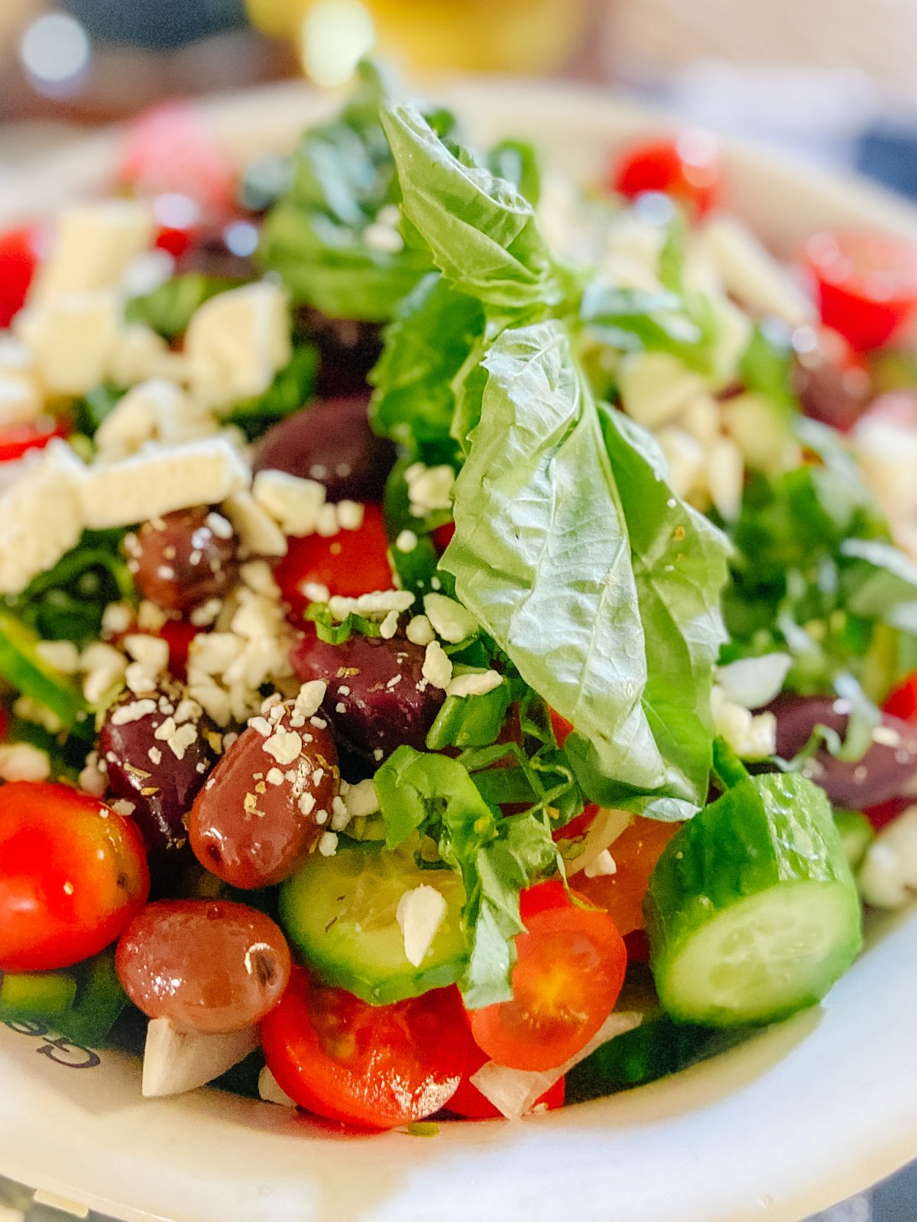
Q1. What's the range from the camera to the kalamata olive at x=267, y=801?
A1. 19.9 centimeters.

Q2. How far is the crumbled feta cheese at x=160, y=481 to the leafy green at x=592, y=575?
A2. 7.0 centimeters.

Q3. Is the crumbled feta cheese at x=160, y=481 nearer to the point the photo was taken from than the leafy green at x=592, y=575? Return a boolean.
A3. False

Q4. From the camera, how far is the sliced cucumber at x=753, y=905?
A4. 20.0 centimeters.

